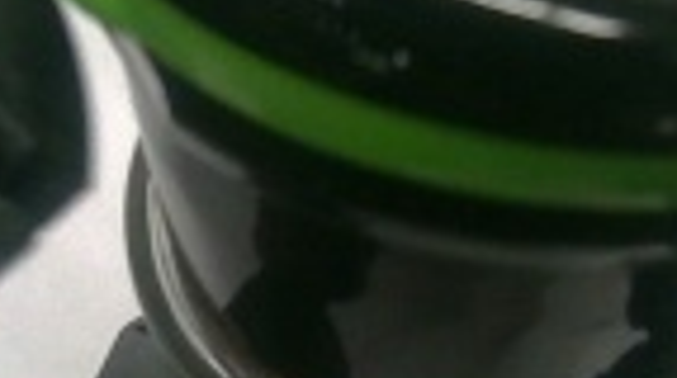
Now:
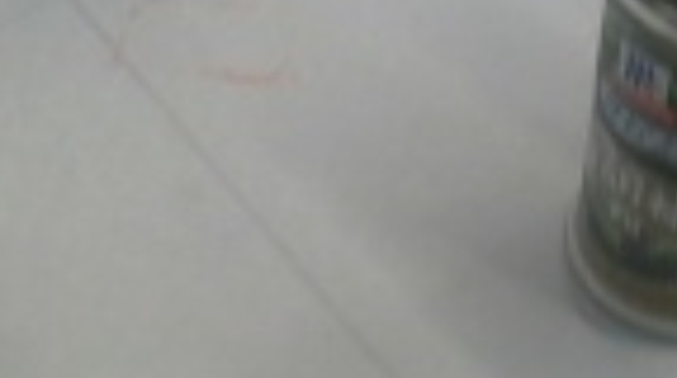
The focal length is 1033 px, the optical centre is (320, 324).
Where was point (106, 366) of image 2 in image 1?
out of view
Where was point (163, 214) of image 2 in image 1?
out of view
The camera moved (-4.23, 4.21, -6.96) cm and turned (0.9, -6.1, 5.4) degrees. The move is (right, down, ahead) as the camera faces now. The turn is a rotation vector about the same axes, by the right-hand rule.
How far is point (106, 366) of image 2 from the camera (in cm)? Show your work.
Same point in image 1: out of view, so can't triangulate
Depth by eye ≈ 20.6 cm
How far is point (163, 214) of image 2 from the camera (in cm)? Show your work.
Same point in image 1: out of view, so can't triangulate
Depth by eye ≈ 22.3 cm
